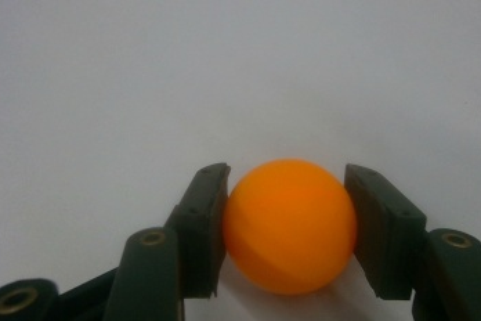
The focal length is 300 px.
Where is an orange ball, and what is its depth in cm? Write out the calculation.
Position in the image: (289, 216)
Edges: (289, 159), (289, 294)
Apparent size = 294 - 159 = 135 px
Actual size ≈ 3.5 cm
Depth = focal length * actual size / apparent size = 300 * 3.5 / 135 = 7.8 cm
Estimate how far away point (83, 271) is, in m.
0.111
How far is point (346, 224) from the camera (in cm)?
7.9
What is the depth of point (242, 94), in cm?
15.4
